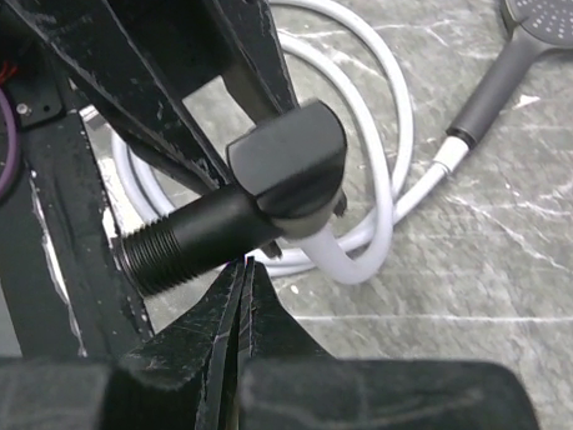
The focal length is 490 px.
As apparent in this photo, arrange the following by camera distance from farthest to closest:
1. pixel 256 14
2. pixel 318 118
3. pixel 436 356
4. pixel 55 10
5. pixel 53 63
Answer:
pixel 53 63
pixel 436 356
pixel 256 14
pixel 55 10
pixel 318 118

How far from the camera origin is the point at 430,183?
45.3 centimetres

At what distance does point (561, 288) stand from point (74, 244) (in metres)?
0.46

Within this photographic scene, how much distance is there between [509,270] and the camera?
0.47m

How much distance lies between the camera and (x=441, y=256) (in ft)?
1.53

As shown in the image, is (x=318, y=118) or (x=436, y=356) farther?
(x=436, y=356)

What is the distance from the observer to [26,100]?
1.527 ft

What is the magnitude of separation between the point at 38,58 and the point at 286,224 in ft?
1.52

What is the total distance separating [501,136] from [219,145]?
0.905ft

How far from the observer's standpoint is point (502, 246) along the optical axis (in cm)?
46.9

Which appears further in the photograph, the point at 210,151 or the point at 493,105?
the point at 493,105

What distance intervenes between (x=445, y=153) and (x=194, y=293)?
0.26 meters

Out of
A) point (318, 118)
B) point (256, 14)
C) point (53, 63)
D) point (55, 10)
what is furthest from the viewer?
point (53, 63)

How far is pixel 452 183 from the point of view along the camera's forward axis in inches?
18.83

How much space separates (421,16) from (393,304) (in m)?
0.29

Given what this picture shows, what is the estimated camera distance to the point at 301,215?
0.11 meters

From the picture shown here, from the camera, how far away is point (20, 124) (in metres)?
0.46

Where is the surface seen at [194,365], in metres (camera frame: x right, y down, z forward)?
(-0.014, 0.022, 0.072)

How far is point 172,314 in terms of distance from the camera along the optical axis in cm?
44.7

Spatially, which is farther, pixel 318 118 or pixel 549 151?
pixel 549 151

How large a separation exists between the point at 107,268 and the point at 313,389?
45.2cm

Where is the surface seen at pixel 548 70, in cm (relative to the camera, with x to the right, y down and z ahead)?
(26.3, -14.5, 50.1)

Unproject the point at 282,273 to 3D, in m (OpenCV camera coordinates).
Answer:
(-0.004, 0.053, 0.454)
